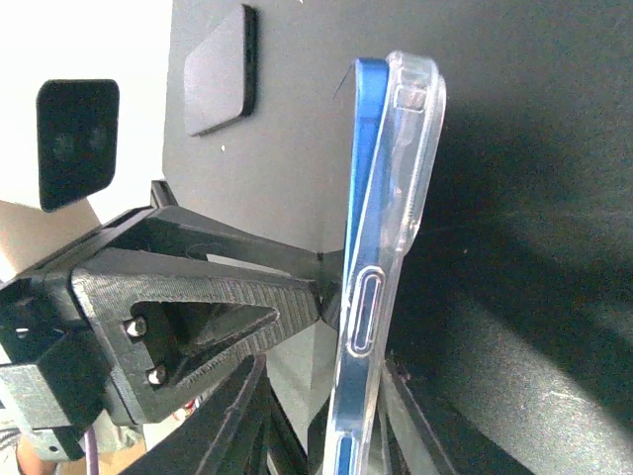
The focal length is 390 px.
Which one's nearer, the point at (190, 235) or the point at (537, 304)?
The point at (537, 304) is the nearer one.
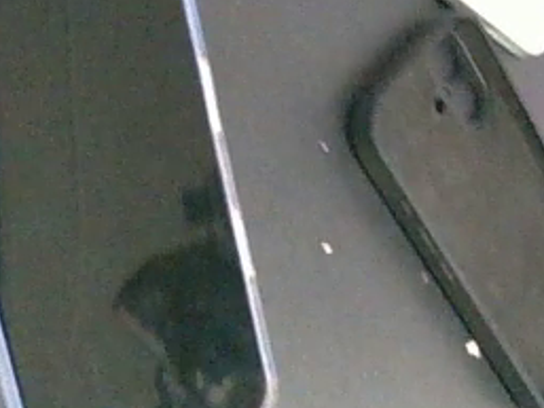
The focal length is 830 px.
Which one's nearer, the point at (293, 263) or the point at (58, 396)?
The point at (58, 396) is the nearer one.
